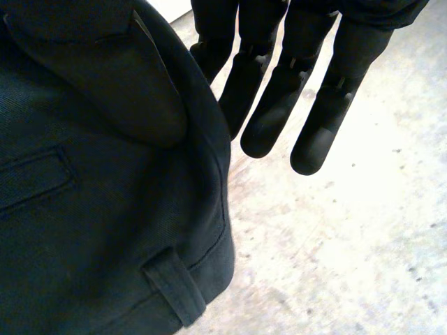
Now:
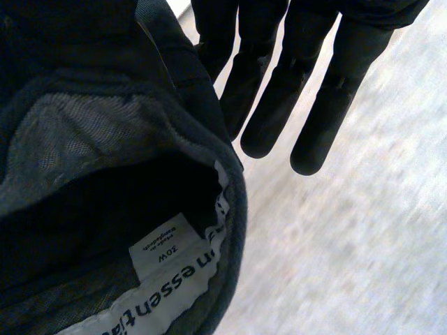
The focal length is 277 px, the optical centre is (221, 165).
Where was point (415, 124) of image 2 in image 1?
[265, 216]
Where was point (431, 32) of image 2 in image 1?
[290, 144]
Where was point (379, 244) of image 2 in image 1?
[219, 314]
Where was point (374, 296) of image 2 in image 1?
out of view
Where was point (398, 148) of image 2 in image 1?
[250, 234]
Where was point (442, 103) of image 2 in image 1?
[286, 203]
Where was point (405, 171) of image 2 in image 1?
[251, 254]
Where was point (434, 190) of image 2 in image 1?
[267, 273]
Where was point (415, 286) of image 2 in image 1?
out of view
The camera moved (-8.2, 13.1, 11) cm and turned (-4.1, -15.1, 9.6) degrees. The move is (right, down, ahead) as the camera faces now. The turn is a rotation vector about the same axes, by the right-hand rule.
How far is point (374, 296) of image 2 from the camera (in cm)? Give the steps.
Match in image 1: out of view, so can't triangulate
Depth ≈ 49.0 cm
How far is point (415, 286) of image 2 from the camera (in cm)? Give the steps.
Match in image 1: out of view, so can't triangulate
Depth ≈ 47.6 cm
